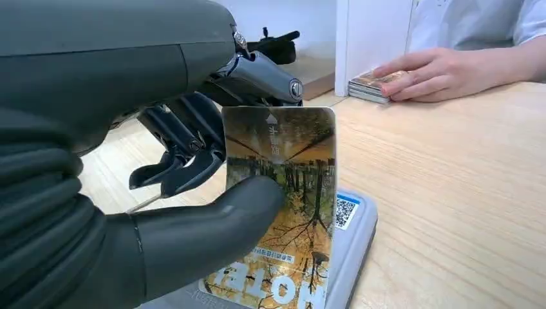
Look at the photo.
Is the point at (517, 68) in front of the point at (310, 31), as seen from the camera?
yes
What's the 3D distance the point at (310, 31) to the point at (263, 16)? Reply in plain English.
145 mm or so.
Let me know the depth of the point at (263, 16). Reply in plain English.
The camera is 653 mm from the point at (263, 16).
